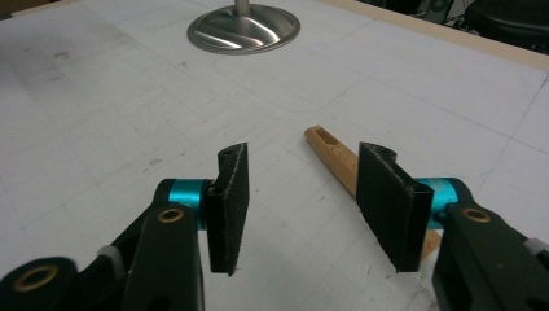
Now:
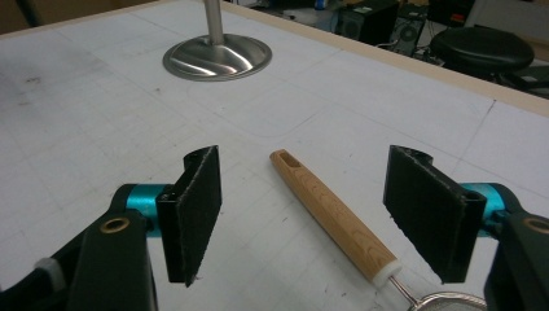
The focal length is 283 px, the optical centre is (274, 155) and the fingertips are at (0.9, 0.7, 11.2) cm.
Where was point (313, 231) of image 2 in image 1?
[353, 211]
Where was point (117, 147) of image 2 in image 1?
[147, 122]
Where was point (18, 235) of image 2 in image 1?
[60, 208]
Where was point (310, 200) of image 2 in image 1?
[349, 178]
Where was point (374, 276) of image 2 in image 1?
[423, 259]
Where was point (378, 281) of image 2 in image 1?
[425, 265]
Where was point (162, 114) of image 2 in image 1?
[190, 89]
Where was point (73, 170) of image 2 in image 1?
[106, 145]
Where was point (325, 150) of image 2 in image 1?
[362, 127]
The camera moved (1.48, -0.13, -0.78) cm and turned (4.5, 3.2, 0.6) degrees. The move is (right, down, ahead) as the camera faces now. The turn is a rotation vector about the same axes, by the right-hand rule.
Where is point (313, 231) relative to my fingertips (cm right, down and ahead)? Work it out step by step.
Match in image 1: (353, 211)
Lens distortion: small
With the camera's turn undone = (353, 211) rotated by (-4.5, -3.2, -0.6) degrees = (338, 233)
Shift in x = 338 - 313 = 25 px
Pixels from centre = 338 - 274 = 64 px
Depth = (focal length × move right - pixels from centre × move ahead) / shift = (283 × 1.48 - 64 × (-0.78)) / 25 = (418.84 - (-49.92)) / 25 = 468.76 / 25 = 18.8 cm
Right of the camera = (x - centre x) × depth / focal length = (313 - 274) × 18.8 / 283 = 2.6 cm
Down from the camera = (y - centre y) × depth / focal length = (231 - 155) × 18.8 / 283 = 5.0 cm
From the fingertips = (right, down, depth) - fingertips = (2.6, 5.0, 18.8) - (0.9, 0.7, 11.2) = (1.7, 4.3, 7.6) cm
Between the fingers? no
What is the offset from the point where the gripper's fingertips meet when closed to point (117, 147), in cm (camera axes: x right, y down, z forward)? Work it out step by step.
Match in image 1: (147, 122)
Lens distortion: small, but the point shifts too little to triangulate reliably
Depth ≈ 24.8 cm
Right of the camera = (x - centre x) × depth / focal length = (117 - 274) × 24.8 / 283 = -13.8 cm
Down from the camera = (y - centre y) × depth / focal length = (147 - 155) × 24.8 / 283 = -0.7 cm
From the fingertips = (right, down, depth) - fingertips = (-13.8, -0.7, 24.8) - (0.9, 0.7, 11.2) = (-14.7, -1.4, 13.6) cm
Between the fingers? no
